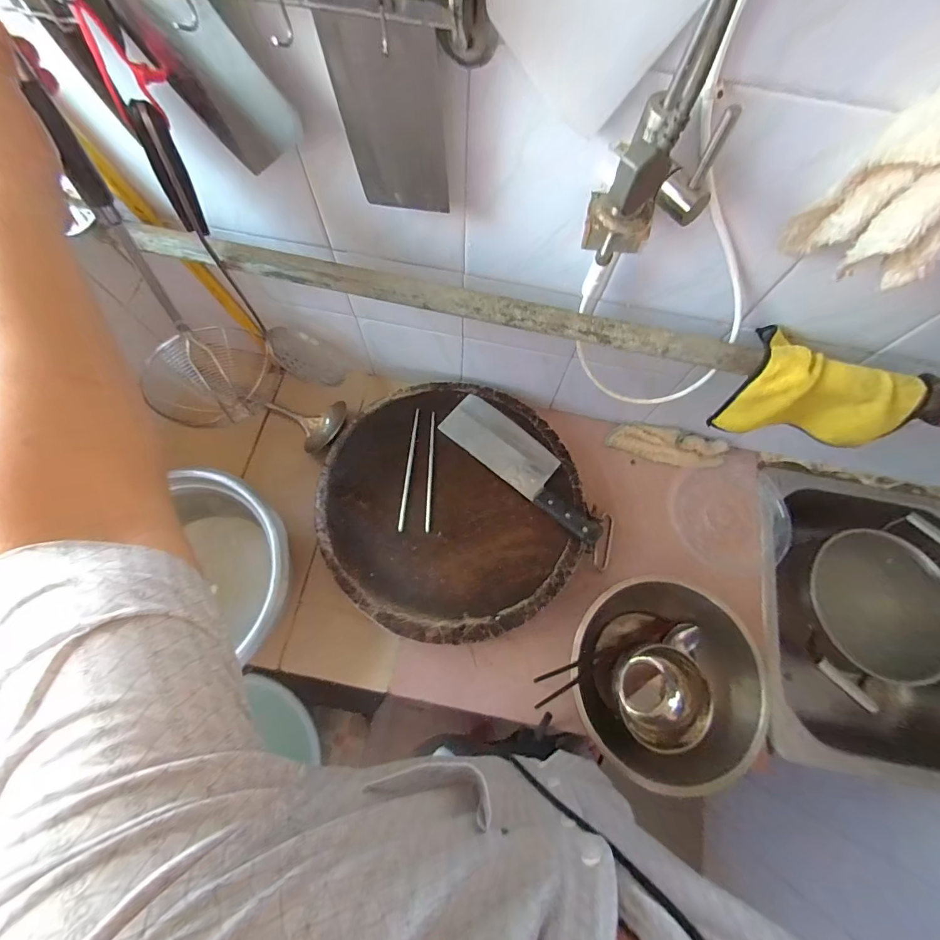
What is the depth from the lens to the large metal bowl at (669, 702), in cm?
52.7
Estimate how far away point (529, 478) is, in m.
0.59
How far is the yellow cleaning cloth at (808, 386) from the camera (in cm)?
43.1
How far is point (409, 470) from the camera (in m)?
0.60
